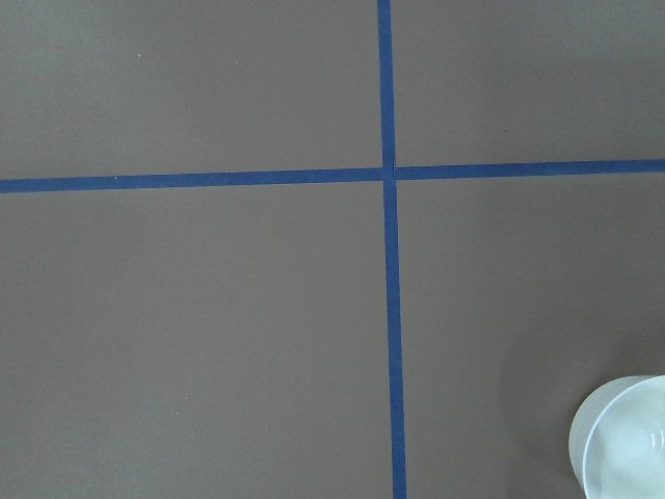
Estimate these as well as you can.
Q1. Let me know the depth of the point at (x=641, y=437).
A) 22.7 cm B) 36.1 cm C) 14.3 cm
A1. B

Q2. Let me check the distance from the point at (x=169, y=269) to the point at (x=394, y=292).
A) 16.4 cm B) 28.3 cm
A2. A

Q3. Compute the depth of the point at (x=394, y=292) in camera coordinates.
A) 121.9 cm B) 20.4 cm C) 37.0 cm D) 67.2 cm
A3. C

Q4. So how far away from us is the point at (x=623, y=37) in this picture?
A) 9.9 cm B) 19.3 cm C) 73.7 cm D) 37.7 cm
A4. D

